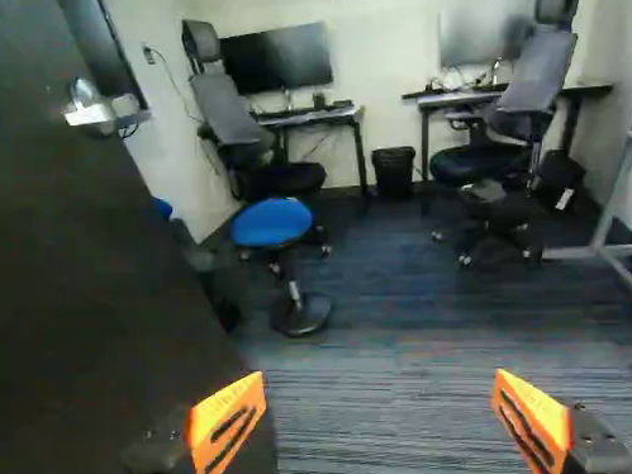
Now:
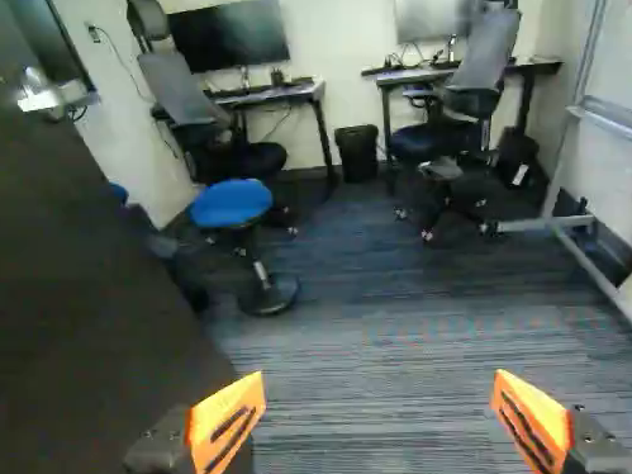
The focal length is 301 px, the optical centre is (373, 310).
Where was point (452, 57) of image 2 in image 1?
[496, 81]
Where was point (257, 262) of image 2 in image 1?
[292, 282]
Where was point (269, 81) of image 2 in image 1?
[311, 104]
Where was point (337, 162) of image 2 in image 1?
[372, 183]
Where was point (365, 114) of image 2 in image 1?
[403, 136]
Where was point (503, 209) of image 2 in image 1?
[548, 235]
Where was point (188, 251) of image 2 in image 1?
[223, 266]
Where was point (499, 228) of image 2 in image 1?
[545, 255]
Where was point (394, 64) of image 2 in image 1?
[436, 87]
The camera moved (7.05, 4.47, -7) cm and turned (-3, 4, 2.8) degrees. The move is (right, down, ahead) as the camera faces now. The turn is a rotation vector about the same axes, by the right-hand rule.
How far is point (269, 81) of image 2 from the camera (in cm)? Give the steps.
Same point in image 1: (311, 104)
Lens distortion: small
Corrected for the turn = (311, 104) rotated by (3, -4, -2.8) degrees = (275, 80)
Parallax in x = 275 - 269 = 6 px, too small to triangulate
Depth by eye ≈ 243.8 cm
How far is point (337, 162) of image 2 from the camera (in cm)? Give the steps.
Same point in image 1: (372, 183)
Lens distortion: small
Corrected for the turn = (372, 183) rotated by (3, -4, -2.8) degrees = (344, 164)
Parallax in x = 344 - 337 = 7 px, too small to triangulate
Depth by eye ≈ 286.1 cm
